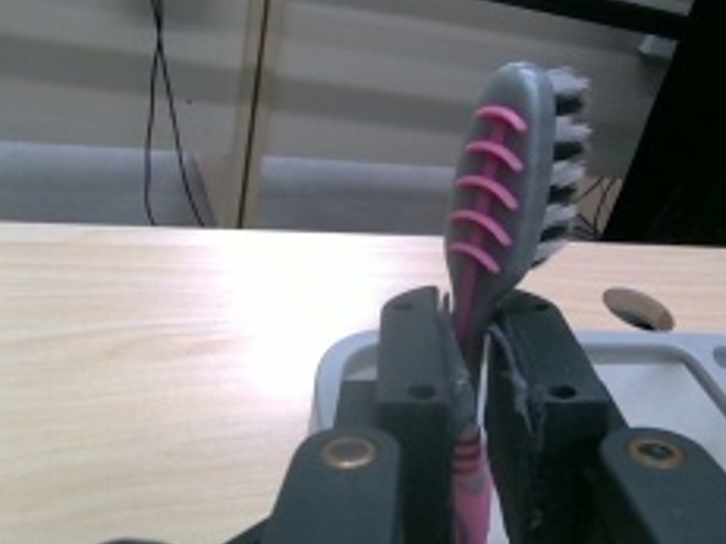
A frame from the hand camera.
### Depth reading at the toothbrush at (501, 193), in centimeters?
about 9.2 cm

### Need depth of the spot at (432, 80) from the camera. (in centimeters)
about 156.7 cm

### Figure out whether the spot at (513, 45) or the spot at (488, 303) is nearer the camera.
the spot at (488, 303)

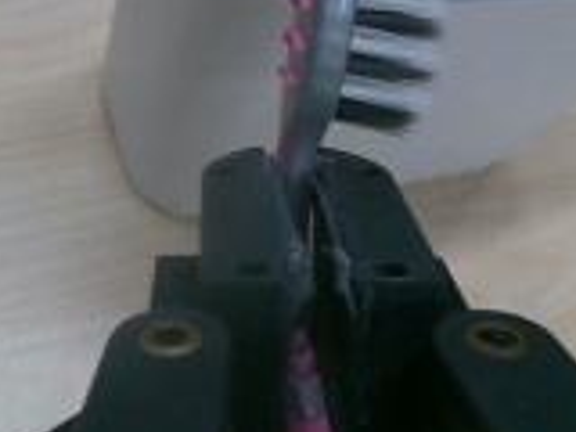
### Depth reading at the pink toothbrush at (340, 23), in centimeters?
about 9.3 cm

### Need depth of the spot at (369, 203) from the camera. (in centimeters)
about 9.5 cm

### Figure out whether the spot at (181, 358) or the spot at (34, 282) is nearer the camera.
the spot at (181, 358)

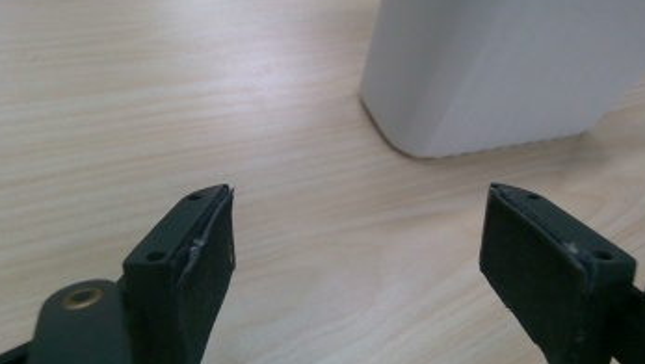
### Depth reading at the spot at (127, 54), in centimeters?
about 22.4 cm

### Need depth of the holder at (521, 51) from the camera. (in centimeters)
about 16.2 cm

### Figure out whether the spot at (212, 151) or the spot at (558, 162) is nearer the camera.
the spot at (212, 151)

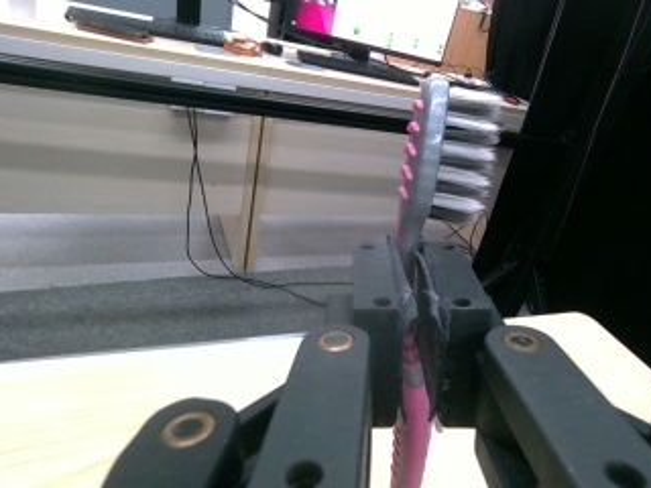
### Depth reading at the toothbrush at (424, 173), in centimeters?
about 9.3 cm

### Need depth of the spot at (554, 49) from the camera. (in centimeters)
about 121.9 cm

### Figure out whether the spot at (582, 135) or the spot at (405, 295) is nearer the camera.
the spot at (405, 295)

